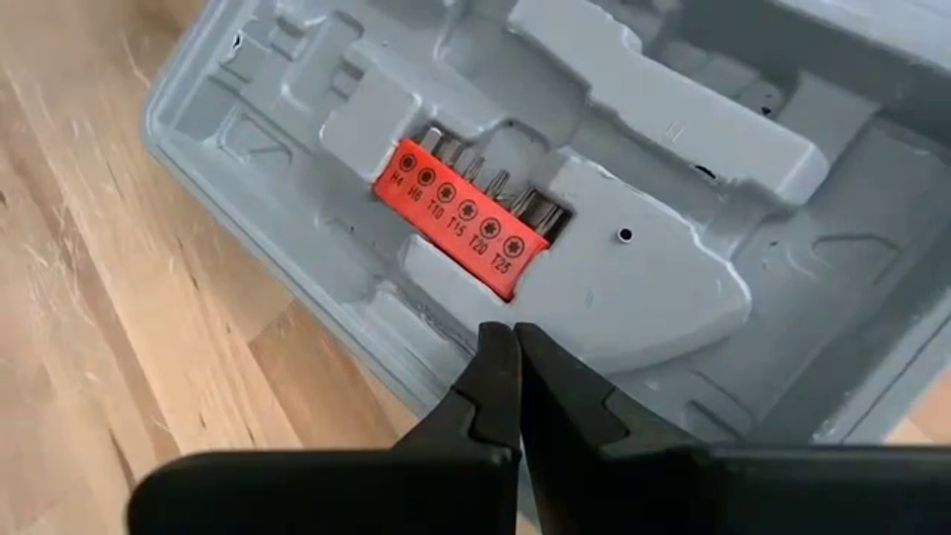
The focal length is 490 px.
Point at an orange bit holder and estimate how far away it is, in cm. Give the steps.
Pixel: (491, 242)
Opposite edges: (437, 245), (479, 190)
Apparent size = √((479 - 437)² + (245 - 190)²) = 69 px
True size ≈ 1.8 cm
Depth = focal length · true size / apparent size = 490 · 1.8 / 69 = 12.8 cm
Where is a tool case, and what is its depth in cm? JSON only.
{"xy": [639, 173], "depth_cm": 11.6}
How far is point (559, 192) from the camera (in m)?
0.118
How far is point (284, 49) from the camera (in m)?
0.158
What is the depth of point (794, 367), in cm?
10.3
